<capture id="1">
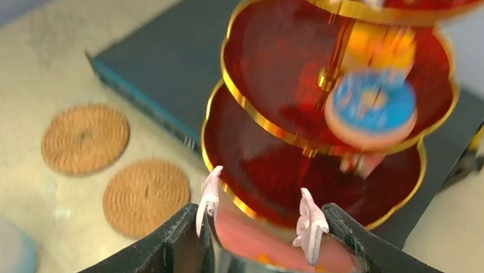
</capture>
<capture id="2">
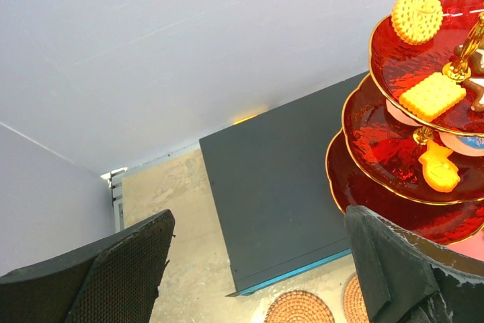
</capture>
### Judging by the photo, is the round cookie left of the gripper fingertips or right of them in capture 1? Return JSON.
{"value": "left"}

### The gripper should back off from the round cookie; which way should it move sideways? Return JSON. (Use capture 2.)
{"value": "left"}

